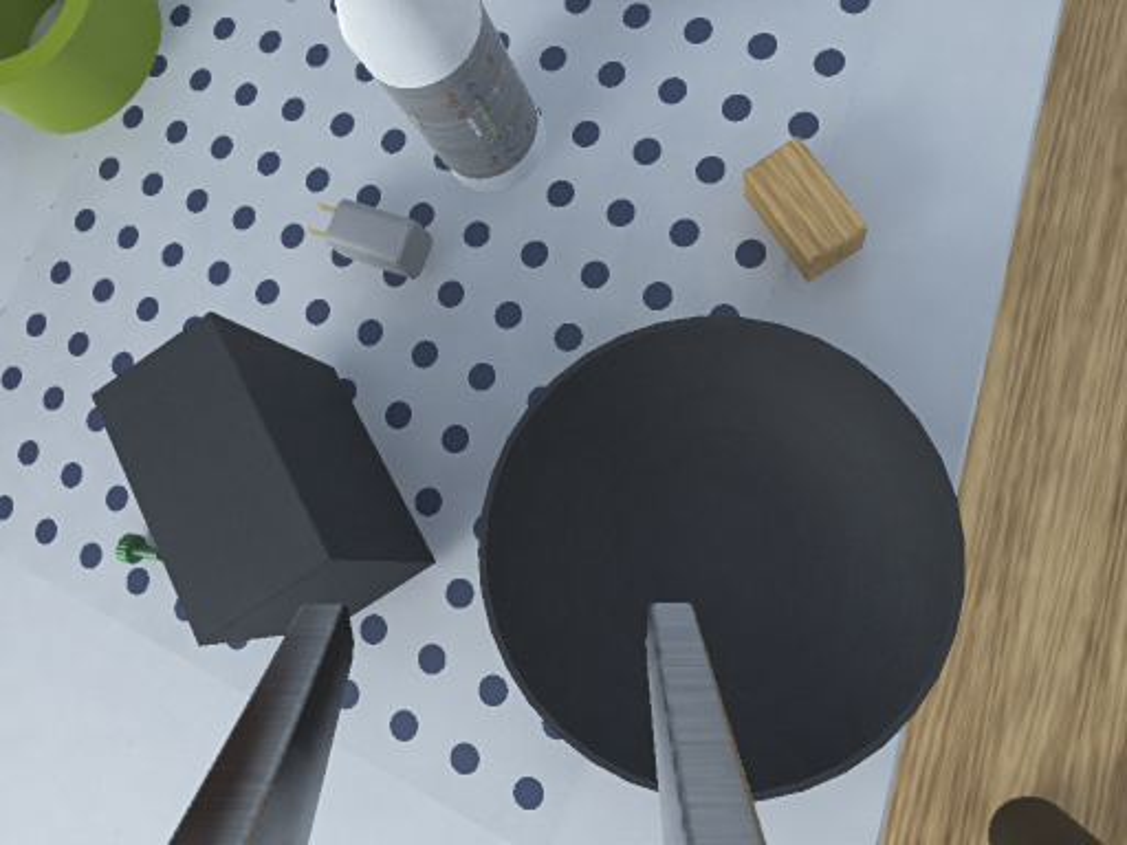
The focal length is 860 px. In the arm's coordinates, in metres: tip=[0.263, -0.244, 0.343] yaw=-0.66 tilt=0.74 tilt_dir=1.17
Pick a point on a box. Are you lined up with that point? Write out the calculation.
Box: at (256, 483)
Where the gripper would land, going straight down: (682, 588)
Offset right in the picture: about -0.141 m
Offset up in the picture: about 0.038 m
Picture right, in the arm's axes = (cos(yaw), sin(yaw)) = (cos(-0.66), sin(-0.66)) = (0.790, -0.613)
Picture up, in the arm's axes = (-sin(yaw), cos(yaw)) = (0.613, 0.790)
Move = offset right * picture right + offset up * picture up = -0.141 * (0.790, -0.613) + 0.038 * (0.613, 0.790) = (-0.088, 0.116) m
New position = tip + move = (0.263, -0.244) + (-0.088, 0.116) = (0.175, -0.128) m
Length of the move = sqrt((-0.088)^2 + 0.116^2) = 0.146 m
Lined up (within 0.02 m)? 0.146 >= 0.02, so no
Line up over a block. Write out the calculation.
Block: at (804, 210)
Where the gripper would land, going straight down: (682, 588)
Offset right in the picture: about 0.055 m
Offset up in the picture: about 0.150 m
Picture right, in the arm's axes = (cos(yaw), sin(yaw)) = (cos(-0.66), sin(-0.66)) = (0.790, -0.613)
Picture up, in the arm's axes = (-sin(yaw), cos(yaw)) = (0.613, 0.790)
Move = offset right * picture right + offset up * picture up = 0.055 * (0.790, -0.613) + 0.150 * (0.613, 0.790) = (0.135, 0.085) m
New position = tip + move = (0.263, -0.244) + (0.135, 0.085) = (0.398, -0.159) m
Length of the move = sqrt(0.135^2 + 0.085^2) = 0.160 m
Lined up before moving (within 0.02 m)? 0.160 >= 0.02, so no
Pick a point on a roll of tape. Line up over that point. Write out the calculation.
Roll of tape: at (75, 60)
Where the gripper would land, going straight down: (682, 588)
Offset right in the picture: about -0.296 m
Offset up in the picture: about 0.262 m
Picture right, in the arm's axes = (cos(yaw), sin(yaw)) = (cos(-0.66), sin(-0.66)) = (0.790, -0.613)
Picture up, in the arm's axes = (-sin(yaw), cos(yaw)) = (0.613, 0.790)
Move = offset right * picture right + offset up * picture up = -0.296 * (0.790, -0.613) + 0.262 * (0.613, 0.790) = (-0.073, 0.388) m
New position = tip + move = (0.263, -0.244) + (-0.073, 0.388) = (0.190, 0.144) m
Length of the move = sqrt((-0.073)^2 + 0.388^2) = 0.395 m
Lined up before moving (within 0.02 m)? 0.395 >= 0.02, so no
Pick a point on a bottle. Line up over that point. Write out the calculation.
Bottle: at (452, 84)
Where the gripper would land, going straight down: (682, 588)
Offset right in the picture: about -0.073 m
Offset up in the picture: about 0.187 m
Picture right, in the arm's axes = (cos(yaw), sin(yaw)) = (cos(-0.66), sin(-0.66)) = (0.790, -0.613)
Picture up, in the arm's axes = (-sin(yaw), cos(yaw)) = (0.613, 0.790)
Move = offset right * picture right + offset up * picture up = -0.073 * (0.790, -0.613) + 0.187 * (0.613, 0.790) = (0.057, 0.192) m
New position = tip + move = (0.263, -0.244) + (0.057, 0.192) = (0.320, -0.052) m
Length of the move = sqrt(0.057^2 + 0.192^2) = 0.200 m
Lined up before moving (within 0.02 m)? 0.200 >= 0.02, so no
